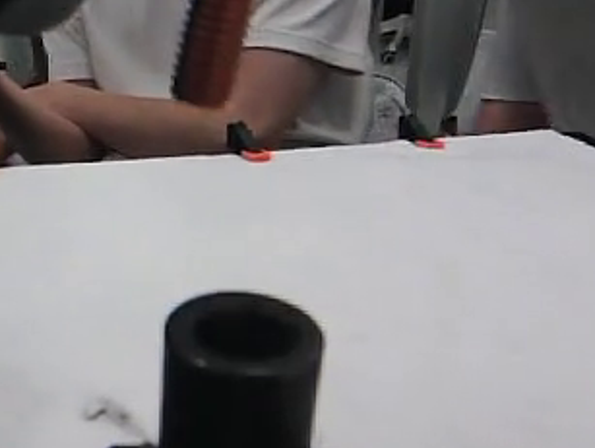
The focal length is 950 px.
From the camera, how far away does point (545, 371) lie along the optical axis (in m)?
0.428

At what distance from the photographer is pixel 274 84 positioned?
0.881 meters

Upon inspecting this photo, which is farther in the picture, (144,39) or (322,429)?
(144,39)

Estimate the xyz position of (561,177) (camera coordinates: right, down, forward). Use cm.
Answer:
(18.5, -3.2, 68.9)

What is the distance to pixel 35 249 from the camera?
1.711 feet

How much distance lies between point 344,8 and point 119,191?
38.7cm

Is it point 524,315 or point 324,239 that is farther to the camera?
point 324,239

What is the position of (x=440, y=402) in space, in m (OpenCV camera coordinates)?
(0.060, 0.075, 0.398)

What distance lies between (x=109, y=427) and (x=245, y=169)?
1.098ft

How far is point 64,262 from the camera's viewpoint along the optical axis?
1.664 ft

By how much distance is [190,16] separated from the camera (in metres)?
0.132

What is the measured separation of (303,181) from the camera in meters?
0.654

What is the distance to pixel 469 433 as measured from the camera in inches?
14.87

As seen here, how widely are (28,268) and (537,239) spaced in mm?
298

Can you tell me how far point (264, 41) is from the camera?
35.22 inches

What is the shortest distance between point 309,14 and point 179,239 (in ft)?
1.381

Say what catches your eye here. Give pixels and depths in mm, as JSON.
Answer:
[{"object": "sleeve", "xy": [241, 441], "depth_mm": 96}]

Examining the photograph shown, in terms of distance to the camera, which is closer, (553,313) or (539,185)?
(553,313)
